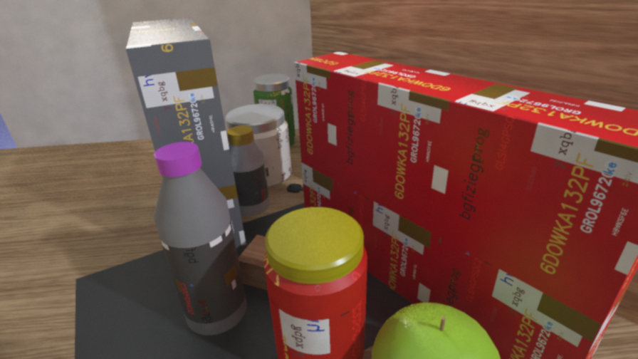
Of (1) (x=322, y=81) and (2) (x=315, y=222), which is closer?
(2) (x=315, y=222)

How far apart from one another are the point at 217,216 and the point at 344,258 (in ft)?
0.352

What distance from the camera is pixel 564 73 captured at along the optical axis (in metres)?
0.283

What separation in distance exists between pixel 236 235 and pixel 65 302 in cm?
17.2

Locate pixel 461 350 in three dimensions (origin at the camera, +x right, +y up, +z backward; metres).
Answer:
(0.083, -0.100, -0.222)

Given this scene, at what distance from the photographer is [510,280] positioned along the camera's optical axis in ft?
0.838

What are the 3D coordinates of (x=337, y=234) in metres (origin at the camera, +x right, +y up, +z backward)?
(0.012, -0.036, -0.247)

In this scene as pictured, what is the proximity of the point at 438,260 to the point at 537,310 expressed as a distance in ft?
0.246

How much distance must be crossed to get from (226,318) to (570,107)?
29.7 cm

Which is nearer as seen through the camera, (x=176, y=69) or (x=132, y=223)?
(x=176, y=69)

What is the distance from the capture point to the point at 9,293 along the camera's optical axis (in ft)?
1.246

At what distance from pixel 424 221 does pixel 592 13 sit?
0.184 meters

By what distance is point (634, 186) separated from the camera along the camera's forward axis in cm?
18.2

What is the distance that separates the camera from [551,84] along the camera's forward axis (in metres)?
0.291

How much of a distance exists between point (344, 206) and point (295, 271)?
158 millimetres

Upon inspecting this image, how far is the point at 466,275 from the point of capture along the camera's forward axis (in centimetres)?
28.4

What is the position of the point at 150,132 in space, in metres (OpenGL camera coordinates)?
(-0.143, 0.040, -0.320)

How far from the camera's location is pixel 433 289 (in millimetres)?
318

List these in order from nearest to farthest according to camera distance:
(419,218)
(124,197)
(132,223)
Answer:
(419,218)
(132,223)
(124,197)

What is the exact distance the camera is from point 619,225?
193 mm

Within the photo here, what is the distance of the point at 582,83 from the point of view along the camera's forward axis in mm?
278

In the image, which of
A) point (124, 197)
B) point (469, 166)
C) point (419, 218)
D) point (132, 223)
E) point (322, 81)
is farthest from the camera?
point (124, 197)

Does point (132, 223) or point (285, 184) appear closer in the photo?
point (132, 223)
